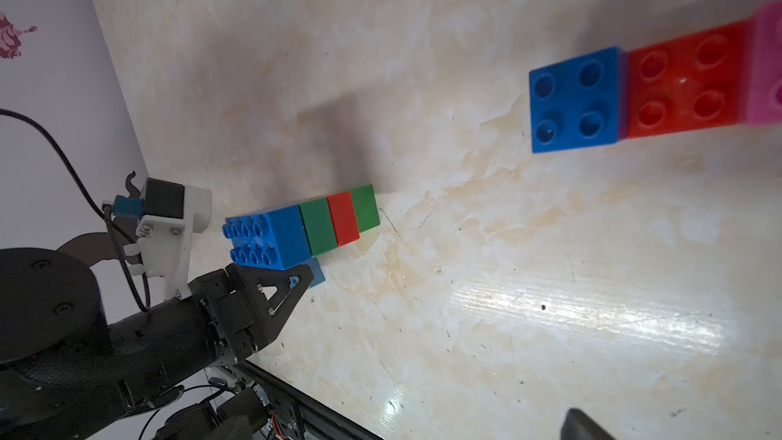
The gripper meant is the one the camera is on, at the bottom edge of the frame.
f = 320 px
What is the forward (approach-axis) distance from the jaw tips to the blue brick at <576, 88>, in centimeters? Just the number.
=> 7.4
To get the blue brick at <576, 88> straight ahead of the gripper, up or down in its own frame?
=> up
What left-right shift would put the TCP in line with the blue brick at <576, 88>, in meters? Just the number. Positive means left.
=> -0.064
